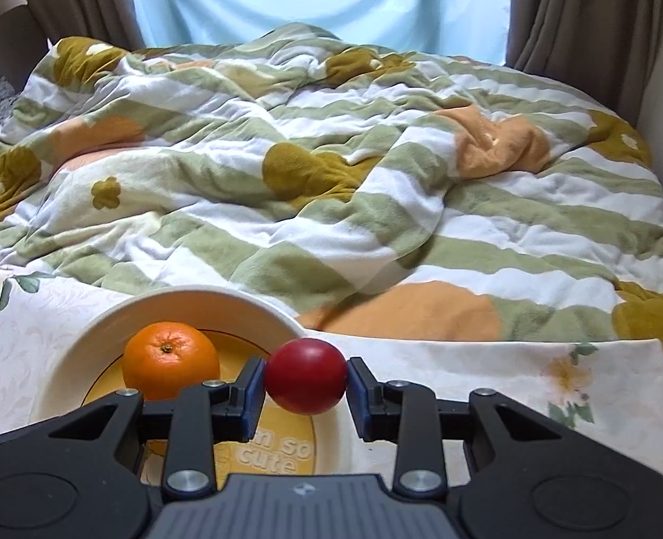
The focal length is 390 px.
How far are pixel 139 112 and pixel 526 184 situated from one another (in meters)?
0.75

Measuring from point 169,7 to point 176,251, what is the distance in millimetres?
1177

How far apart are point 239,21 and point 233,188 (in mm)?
938

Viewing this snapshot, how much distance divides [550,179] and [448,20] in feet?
2.53

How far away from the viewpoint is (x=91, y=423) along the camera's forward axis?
73 mm

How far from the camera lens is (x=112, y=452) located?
58 millimetres

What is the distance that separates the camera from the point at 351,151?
678 mm

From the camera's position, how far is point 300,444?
0.658 feet

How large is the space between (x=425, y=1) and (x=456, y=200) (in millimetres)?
843

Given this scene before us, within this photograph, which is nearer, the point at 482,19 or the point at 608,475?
the point at 608,475

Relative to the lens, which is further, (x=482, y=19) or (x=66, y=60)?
(x=482, y=19)

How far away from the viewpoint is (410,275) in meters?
0.50

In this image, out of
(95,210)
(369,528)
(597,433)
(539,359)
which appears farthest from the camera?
(95,210)

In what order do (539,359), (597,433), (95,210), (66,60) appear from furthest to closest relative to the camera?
(66,60)
(95,210)
(539,359)
(597,433)

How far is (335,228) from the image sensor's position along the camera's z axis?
0.47m

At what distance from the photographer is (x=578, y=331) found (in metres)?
0.37

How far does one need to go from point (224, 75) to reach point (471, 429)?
0.91 meters

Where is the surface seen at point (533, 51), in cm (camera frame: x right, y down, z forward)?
(59.6, -62.5, 90.7)

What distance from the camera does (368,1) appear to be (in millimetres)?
1045

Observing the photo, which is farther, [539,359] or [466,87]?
[466,87]

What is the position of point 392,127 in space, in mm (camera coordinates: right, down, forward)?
(114, -257, 684)

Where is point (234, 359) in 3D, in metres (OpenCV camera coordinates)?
(-0.060, 0.056, 0.237)

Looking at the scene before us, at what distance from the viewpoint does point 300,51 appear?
88.9 cm
